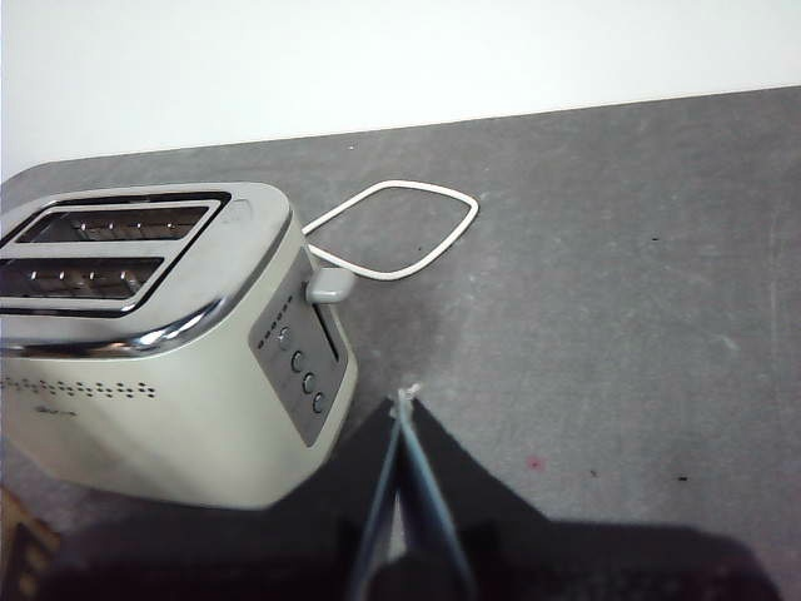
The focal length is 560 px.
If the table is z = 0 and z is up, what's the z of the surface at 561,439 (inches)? 0.0 inches
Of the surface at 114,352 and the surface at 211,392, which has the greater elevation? the surface at 114,352
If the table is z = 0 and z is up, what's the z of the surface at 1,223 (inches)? 7.2 inches
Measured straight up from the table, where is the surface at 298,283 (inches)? 5.5 inches
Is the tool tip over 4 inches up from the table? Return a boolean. true
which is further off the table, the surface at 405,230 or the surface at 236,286 the surface at 236,286
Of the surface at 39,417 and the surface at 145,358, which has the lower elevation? the surface at 39,417
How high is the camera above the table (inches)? 13.7 inches
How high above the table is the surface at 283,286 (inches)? 5.9 inches
